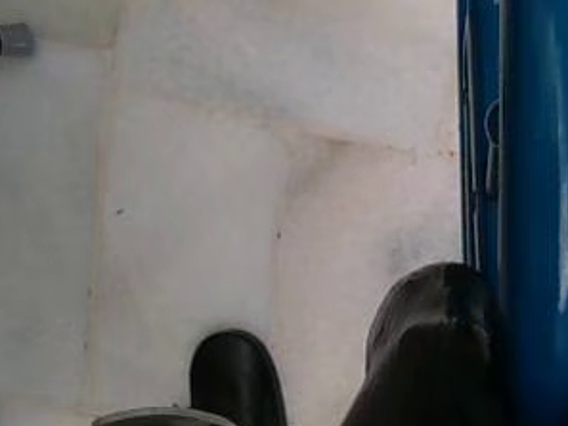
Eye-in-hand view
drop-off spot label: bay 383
**Camera-to-spot at (x=272, y=277) range?**
0.649 m.

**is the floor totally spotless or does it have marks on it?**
it has some marks, with a few small dark specks and brownish stains along the seams.

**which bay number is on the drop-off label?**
the label says bay 383.

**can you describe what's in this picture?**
it's a view looking down at a pale, marble-like tiled floor with brownish seams and a few dark specks. two dark, rounded shapes poke in from the bottom, and a shiny blue object runs down the right side. there's also a small grey piece at the upper left edge.

**From this vantage point, how far off is the spot at (x=163, y=115)?**
0.660 m.

**The marble floor seen at (x=10, y=205): less than 0.8 m from camera?**
Yes.

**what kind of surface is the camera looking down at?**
it's a pale, stone-looking tiled floor.

